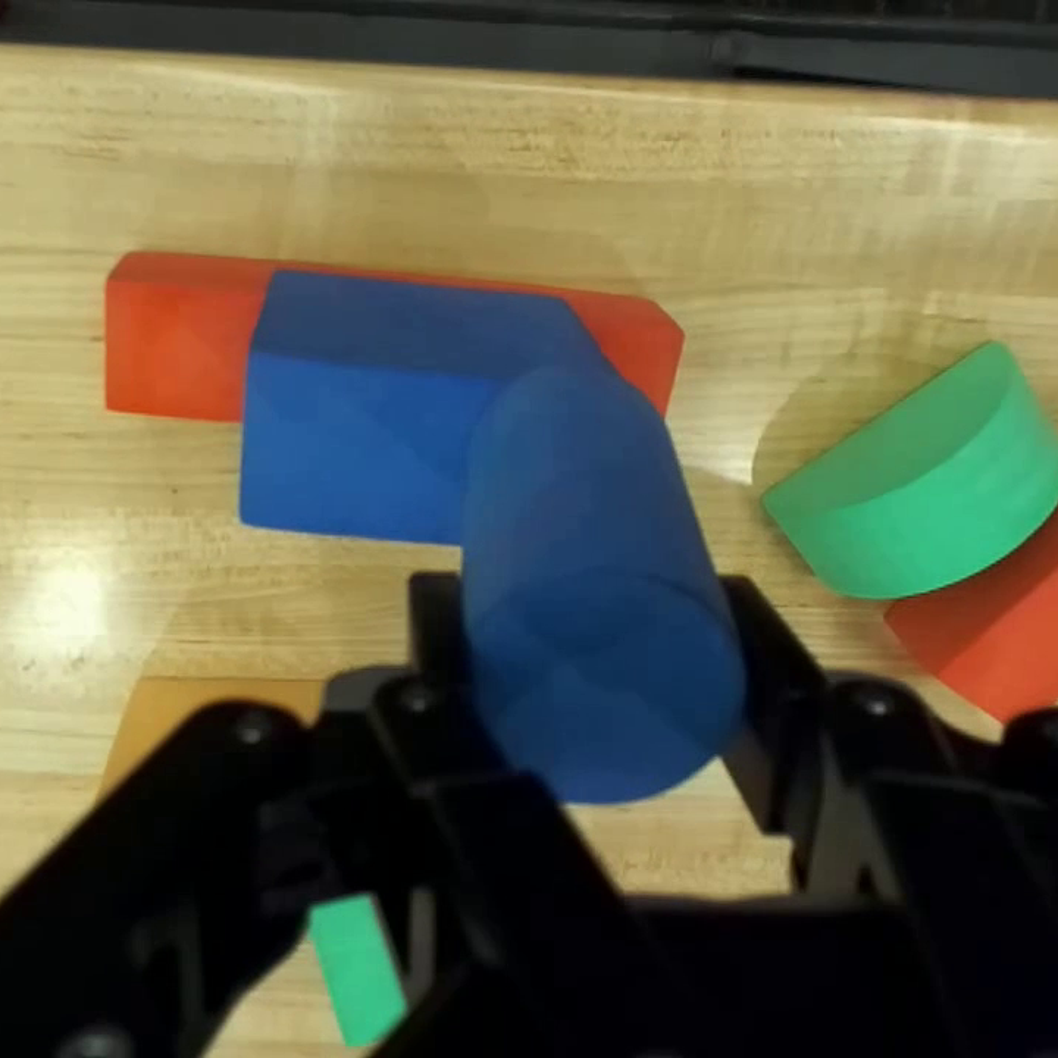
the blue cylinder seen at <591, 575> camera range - 137 millimetres
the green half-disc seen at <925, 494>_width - 53 millimetres
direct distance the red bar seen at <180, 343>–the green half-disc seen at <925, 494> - 203 millimetres
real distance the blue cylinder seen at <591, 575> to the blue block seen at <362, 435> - 82 millimetres
